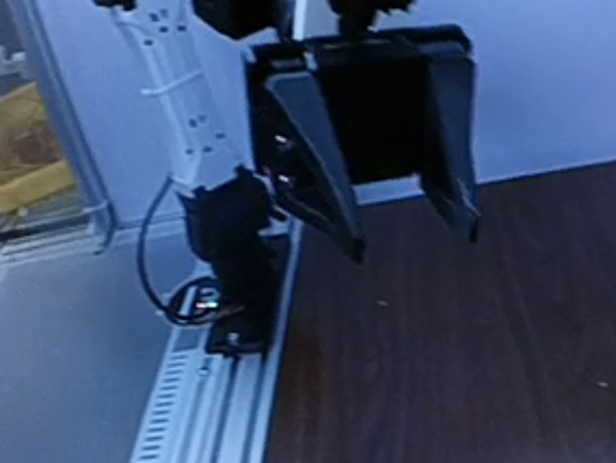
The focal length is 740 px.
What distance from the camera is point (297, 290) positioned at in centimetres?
78.6

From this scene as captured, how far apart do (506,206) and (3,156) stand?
85.7cm

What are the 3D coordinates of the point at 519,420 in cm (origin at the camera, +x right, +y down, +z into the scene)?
(16.5, 15.2, 55.2)

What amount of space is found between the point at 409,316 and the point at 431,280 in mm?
58

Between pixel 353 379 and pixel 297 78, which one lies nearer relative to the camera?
pixel 297 78

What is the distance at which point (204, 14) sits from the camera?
44.4cm

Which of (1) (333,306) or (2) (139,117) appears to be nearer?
(1) (333,306)

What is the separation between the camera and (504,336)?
0.64 m

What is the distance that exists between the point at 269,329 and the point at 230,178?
0.509 feet

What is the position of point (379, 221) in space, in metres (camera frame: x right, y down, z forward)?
(0.084, -0.011, 0.861)

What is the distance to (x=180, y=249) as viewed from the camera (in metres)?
0.92

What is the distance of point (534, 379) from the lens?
584 mm

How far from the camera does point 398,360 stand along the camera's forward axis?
0.65m

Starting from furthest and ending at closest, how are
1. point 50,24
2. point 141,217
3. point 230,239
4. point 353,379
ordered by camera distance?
1. point 141,217
2. point 50,24
3. point 230,239
4. point 353,379

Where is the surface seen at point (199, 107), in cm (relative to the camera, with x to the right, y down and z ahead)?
(-10.2, -11.4, 67.4)

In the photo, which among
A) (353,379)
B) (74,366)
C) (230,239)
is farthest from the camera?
(74,366)

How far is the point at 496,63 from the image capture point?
85.4 centimetres

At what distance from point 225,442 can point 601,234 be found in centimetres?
43.2

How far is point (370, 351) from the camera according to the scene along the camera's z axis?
0.67 meters

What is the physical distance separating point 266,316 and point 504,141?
15.35 inches

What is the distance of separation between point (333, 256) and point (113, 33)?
1.289 feet

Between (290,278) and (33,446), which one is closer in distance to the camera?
(33,446)

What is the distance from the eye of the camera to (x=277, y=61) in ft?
0.99
